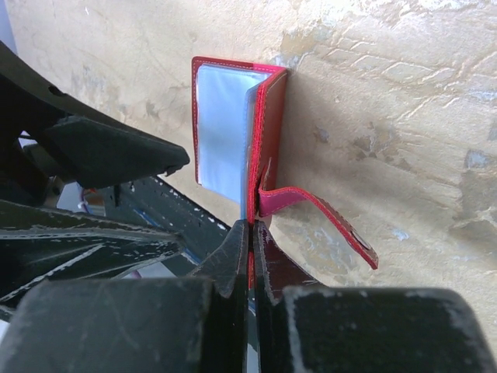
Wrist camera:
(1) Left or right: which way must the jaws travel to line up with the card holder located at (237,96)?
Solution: Left.
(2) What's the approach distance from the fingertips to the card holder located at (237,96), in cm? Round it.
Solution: Around 10cm to go.
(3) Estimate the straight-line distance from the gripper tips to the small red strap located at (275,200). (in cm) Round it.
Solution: 2cm in a straight line.
